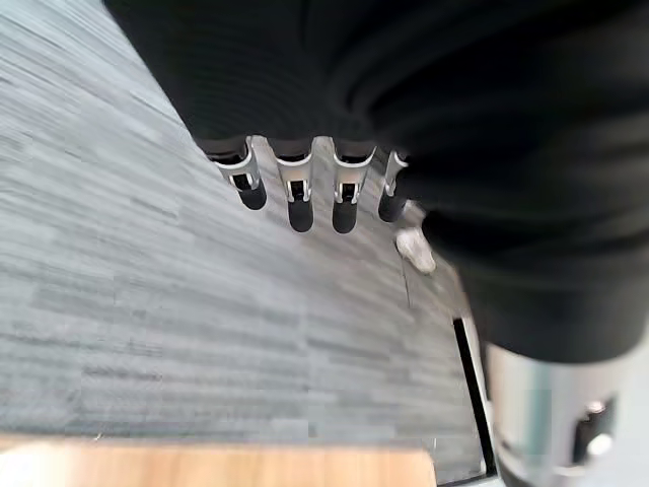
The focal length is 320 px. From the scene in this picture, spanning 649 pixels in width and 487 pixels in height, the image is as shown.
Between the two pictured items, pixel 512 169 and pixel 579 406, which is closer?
pixel 512 169

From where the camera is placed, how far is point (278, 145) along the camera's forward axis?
11.7 cm

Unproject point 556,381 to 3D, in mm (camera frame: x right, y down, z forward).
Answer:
(55, 29, 78)

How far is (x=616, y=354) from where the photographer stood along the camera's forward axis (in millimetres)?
71

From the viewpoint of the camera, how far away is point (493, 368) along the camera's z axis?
9.2cm

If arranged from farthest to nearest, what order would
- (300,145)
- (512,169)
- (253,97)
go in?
1. (300,145)
2. (253,97)
3. (512,169)

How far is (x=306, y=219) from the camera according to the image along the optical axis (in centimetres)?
20.4

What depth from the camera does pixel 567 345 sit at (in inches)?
2.88

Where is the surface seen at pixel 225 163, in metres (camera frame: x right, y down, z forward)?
(-0.043, -0.040, 0.129)

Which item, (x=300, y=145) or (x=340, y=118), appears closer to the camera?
(x=340, y=118)

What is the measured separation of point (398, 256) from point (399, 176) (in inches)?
38.80

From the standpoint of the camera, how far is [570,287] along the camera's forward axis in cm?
6.5

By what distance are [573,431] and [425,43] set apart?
112mm

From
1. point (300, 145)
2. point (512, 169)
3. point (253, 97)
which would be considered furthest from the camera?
point (300, 145)

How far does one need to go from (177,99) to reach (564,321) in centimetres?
10.5

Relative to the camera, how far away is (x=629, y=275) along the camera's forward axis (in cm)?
6.2

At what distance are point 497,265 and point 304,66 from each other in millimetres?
56

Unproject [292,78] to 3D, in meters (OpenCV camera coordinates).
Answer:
(-0.008, -0.039, 0.067)

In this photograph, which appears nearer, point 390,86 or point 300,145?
point 390,86

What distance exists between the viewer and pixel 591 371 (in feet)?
0.242

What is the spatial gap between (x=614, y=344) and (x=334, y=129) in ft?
0.269

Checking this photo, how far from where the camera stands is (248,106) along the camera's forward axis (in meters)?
0.078

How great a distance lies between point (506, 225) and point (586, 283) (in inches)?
0.78
